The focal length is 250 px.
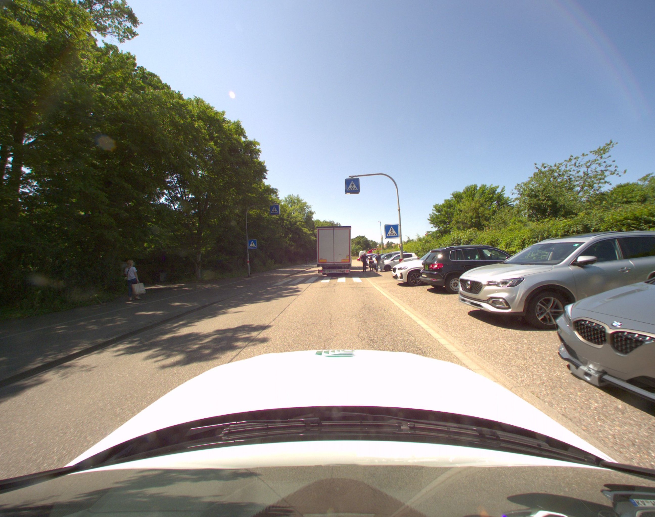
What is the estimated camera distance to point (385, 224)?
560 inches

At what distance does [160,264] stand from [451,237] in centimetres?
2454

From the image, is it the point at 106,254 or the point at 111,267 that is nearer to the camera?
the point at 111,267

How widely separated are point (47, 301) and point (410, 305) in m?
11.5

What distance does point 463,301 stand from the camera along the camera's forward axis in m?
5.57

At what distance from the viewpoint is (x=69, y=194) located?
9670mm

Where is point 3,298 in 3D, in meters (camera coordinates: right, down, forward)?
(-11.32, 1.40, 8.46)

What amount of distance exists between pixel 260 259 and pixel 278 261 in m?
5.32

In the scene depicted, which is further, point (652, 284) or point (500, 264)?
point (500, 264)

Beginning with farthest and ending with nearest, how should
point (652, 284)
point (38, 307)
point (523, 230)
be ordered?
point (523, 230), point (38, 307), point (652, 284)

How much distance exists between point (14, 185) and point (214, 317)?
959 cm

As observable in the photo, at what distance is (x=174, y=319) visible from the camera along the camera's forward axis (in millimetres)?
7074

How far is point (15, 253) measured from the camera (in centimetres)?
797

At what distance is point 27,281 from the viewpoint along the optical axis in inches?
341

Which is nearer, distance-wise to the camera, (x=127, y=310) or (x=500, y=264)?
(x=500, y=264)

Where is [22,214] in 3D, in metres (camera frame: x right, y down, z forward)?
(-11.57, -1.56, 9.17)

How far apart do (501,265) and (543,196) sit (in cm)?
1610

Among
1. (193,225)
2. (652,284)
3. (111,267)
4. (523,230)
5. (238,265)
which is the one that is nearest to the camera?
(652,284)

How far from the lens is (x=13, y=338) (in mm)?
5415

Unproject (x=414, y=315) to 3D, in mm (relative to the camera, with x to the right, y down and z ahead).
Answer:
(2054, 1436, 6129)

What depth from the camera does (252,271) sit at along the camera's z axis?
24.0m

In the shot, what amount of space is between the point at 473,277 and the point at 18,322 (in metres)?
12.0

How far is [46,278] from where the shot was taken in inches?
355
